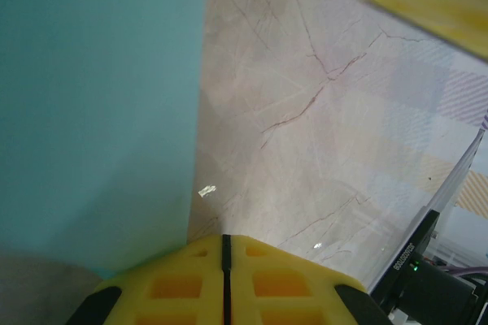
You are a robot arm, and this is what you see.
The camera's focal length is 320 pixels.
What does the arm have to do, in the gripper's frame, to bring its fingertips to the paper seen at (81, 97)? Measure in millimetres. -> Left: 23 mm, then up: 55 mm, then back: 20 mm
